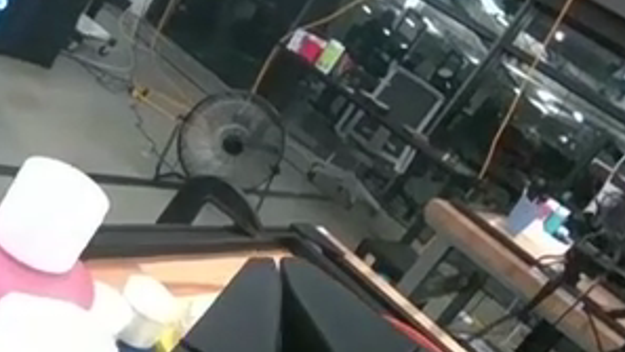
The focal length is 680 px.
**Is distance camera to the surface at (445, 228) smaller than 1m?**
Nope

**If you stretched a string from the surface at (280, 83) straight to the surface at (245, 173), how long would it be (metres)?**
1.37m

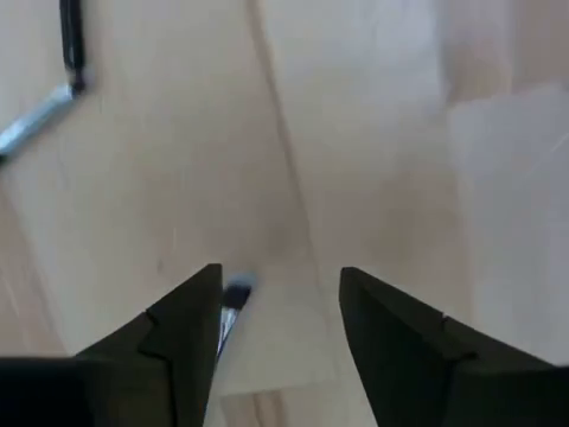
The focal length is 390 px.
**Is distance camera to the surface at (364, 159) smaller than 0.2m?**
Yep

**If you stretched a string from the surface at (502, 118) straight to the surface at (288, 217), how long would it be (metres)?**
0.06m

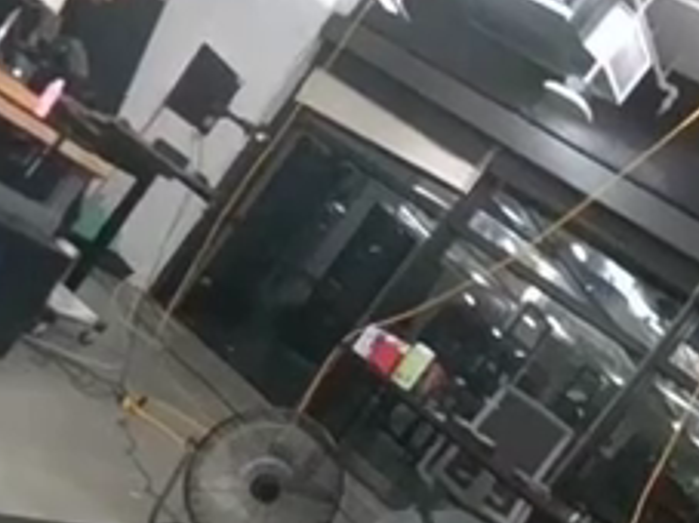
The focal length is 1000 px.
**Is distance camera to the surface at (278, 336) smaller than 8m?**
Yep

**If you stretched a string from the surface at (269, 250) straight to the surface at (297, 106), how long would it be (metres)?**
0.75m

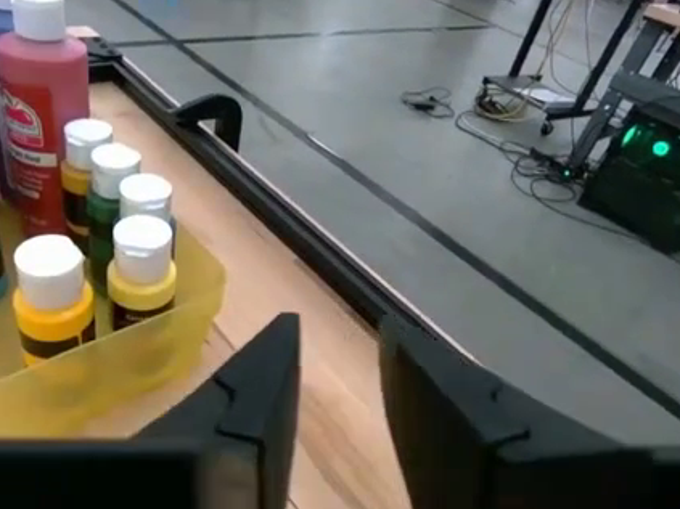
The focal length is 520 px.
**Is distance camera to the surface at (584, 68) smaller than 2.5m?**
Nope

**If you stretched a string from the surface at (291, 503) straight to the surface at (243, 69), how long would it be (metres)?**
3.09m

